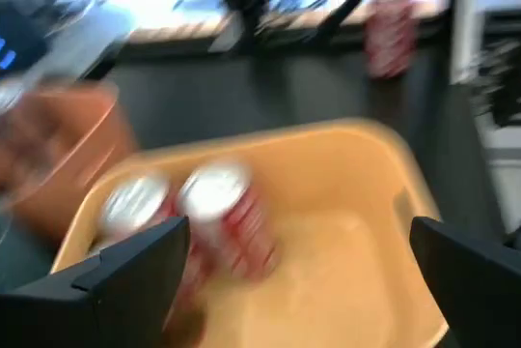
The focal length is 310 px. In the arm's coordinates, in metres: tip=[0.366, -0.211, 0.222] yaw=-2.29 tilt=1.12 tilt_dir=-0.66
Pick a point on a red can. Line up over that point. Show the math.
Red can: pixel (390, 23)
Where the gripper would land: below the image
Gap right in the image: about 0.148 m
Gap up in the image: about 0.398 m
Image right, in the arm's axes = (cos(yaw), sin(yaw)) = (cos(-2.29), sin(-2.29)) = (-0.659, -0.752)
Image up, in the arm's axes = (-sin(yaw), cos(yaw)) = (0.752, -0.659)
Move = gap right * image right + gap up * image up = 0.148 * (-0.659, -0.752) + 0.398 * (0.752, -0.659) = (0.202, -0.374) m
Goal = tip + move = (0.366, -0.211) + (0.202, -0.374) = (0.568, -0.585) m
Distance to move = sqrt(0.202^2 + (-0.374)^2) = 0.425 m
Already lined up (within 0.02 m)? 0.425 >= 0.02, so no
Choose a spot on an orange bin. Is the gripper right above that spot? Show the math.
Orange bin: pixel (342, 296)
Where the gripper would land: below the image
Gap right in the image: about 0.033 m
Gap up in the image: about 0.063 m
Image right, in the arm's axes = (cos(yaw), sin(yaw)) = (cos(-2.29), sin(-2.29)) = (-0.659, -0.752)
Image up, in the arm's axes = (-sin(yaw), cos(yaw)) = (0.752, -0.659)
Move = gap right * image right + gap up * image up = 0.033 * (-0.659, -0.752) + 0.063 * (0.752, -0.659) = (0.026, -0.066) m
Goal = tip + move = (0.366, -0.211) + (0.026, -0.066) = (0.392, -0.277) m
Distance to move = sqrt(0.026^2 + (-0.066)^2) = 0.071 m
Lined up (within 0.02 m)? 0.071 >= 0.02, so no
